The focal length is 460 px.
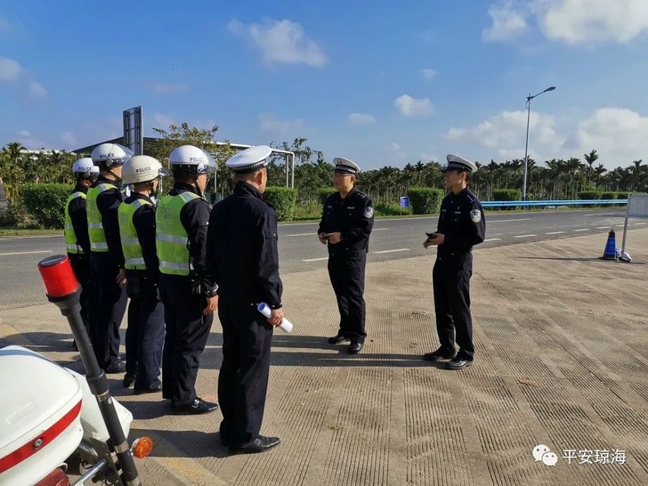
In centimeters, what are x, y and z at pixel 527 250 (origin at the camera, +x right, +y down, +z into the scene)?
(558, 20, 1262)

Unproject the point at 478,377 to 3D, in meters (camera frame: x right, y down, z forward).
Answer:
(1.41, 1.22, 4.20)

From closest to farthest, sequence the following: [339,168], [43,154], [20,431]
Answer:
[20,431] < [339,168] < [43,154]

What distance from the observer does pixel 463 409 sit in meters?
3.60

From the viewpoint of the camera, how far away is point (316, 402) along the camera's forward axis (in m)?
3.70

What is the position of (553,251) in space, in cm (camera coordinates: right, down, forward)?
(621, 24, 1246)

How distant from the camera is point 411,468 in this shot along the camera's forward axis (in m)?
2.82

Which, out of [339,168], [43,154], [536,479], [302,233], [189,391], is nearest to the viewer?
[536,479]

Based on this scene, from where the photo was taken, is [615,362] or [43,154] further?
[43,154]

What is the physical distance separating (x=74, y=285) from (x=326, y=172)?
1662 inches

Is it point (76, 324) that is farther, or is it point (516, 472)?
point (516, 472)

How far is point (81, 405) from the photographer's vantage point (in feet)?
6.91

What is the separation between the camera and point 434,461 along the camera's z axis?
2912mm

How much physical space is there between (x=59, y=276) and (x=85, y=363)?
1.24 feet

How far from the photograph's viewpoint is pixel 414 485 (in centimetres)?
267

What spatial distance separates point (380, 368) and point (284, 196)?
1981 centimetres

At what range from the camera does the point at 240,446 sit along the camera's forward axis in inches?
116

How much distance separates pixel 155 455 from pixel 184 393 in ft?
1.87

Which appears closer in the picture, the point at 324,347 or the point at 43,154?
the point at 324,347

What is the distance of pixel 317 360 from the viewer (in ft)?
15.2

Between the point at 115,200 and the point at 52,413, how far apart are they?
2.75 m

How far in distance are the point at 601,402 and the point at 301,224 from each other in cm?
1735

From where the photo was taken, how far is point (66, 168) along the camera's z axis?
129 ft
